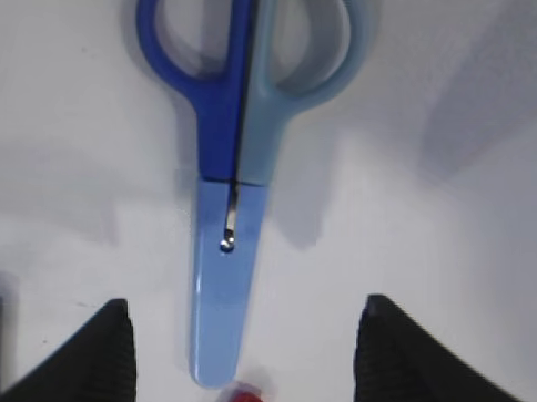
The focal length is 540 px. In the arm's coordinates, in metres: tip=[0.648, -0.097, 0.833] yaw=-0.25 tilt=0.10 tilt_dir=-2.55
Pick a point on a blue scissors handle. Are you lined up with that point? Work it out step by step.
Blue scissors handle: pixel (214, 96)
Where the gripper would land: (247, 242)
Offset right in the image ≈ -0.009 m
Offset up in the image ≈ 0.039 m
Image right, in the arm's axes = (cos(yaw), sin(yaw)) = (cos(-0.25), sin(-0.25)) = (0.969, -0.247)
Image up, in the arm's axes = (-sin(yaw), cos(yaw)) = (0.247, 0.969)
Move = offset right · image right + offset up · image up = -0.009 · (0.969, -0.247) + 0.039 · (0.247, 0.969) = (0.001, 0.040) m
Target = tip + move = (0.648, -0.097) + (0.001, 0.040) = (0.649, -0.057) m
Length of the move = √(0.001² + 0.040²) = 0.040 m
Lined up (within 0.02 m)? 0.040 ≥ 0.02, so no
